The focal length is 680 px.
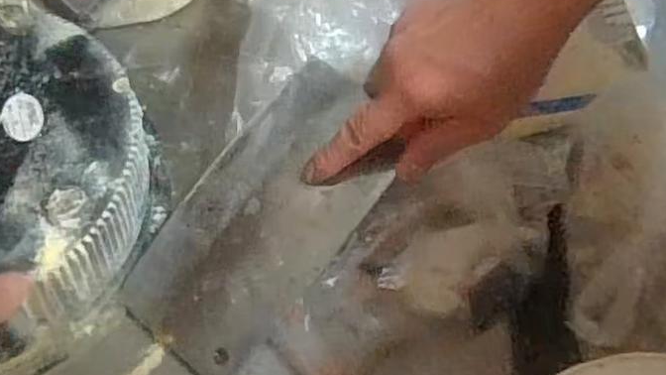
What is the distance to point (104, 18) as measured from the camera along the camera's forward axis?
0.524 metres

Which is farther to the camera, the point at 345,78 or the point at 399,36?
the point at 345,78

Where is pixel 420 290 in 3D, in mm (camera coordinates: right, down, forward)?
(47, 57, 393)

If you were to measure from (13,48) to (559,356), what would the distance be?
38.1 cm

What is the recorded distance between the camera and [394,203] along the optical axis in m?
0.397

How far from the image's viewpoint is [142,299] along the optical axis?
1.276ft

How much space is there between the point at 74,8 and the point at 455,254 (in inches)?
13.48

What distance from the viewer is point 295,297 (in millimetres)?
389

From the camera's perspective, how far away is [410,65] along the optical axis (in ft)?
1.175

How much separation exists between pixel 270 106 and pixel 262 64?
32 mm

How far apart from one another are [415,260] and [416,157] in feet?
0.202

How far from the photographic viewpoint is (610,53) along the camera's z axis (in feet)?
1.563

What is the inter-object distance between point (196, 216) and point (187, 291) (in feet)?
0.147

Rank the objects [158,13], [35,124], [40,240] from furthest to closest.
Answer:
[158,13] > [35,124] > [40,240]

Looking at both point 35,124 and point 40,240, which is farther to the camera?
point 35,124

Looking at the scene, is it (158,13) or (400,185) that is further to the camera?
(158,13)

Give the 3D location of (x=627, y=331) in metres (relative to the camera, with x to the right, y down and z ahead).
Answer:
(0.155, 0.077, 0.398)

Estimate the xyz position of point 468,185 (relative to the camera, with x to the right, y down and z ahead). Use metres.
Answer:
(0.076, -0.002, 0.410)

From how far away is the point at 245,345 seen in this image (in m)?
0.383

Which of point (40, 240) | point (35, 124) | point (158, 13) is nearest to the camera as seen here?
point (40, 240)

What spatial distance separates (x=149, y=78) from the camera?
0.506 metres

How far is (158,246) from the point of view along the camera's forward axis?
0.399 m

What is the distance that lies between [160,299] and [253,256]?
0.197 feet
